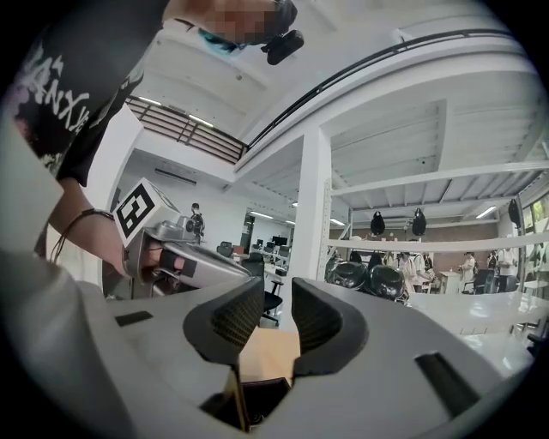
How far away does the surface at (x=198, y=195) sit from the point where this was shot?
383.1 centimetres.

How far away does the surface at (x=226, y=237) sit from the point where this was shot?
429.9 centimetres.

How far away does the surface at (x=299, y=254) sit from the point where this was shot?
106.7 centimetres.

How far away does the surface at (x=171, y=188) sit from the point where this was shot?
332.2 centimetres.

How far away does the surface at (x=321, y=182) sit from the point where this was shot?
114.9 centimetres.

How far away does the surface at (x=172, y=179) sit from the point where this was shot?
335.2 centimetres.

